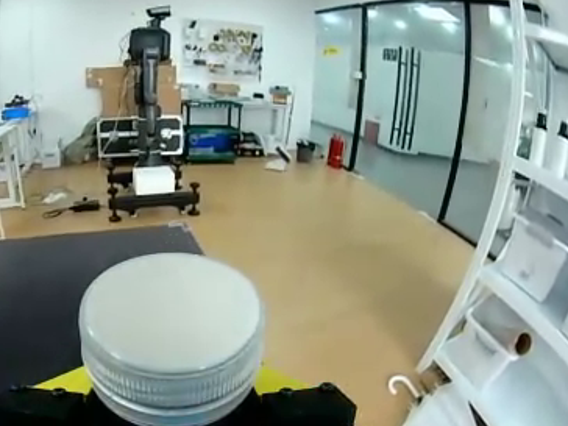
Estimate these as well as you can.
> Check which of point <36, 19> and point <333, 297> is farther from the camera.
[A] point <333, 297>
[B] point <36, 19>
[B] point <36, 19>
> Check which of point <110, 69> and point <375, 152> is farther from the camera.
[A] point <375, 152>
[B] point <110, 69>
[A] point <375, 152>
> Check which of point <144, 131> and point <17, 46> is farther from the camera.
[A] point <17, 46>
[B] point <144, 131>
[A] point <17, 46>
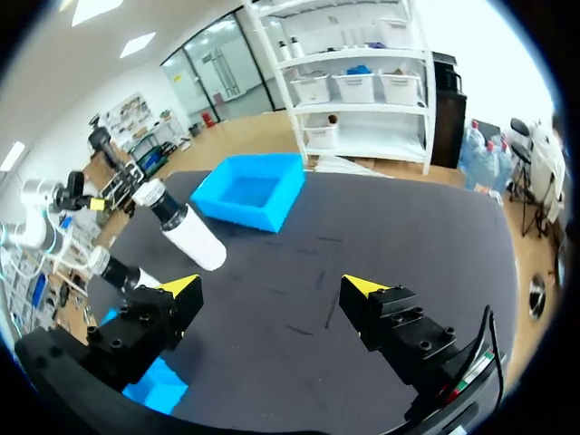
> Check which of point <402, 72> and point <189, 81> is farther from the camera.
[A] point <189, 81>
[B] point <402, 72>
[A] point <189, 81>
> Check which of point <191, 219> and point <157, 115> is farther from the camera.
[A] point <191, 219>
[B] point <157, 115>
[B] point <157, 115>
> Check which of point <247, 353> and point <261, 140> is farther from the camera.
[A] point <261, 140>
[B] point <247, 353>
[A] point <261, 140>
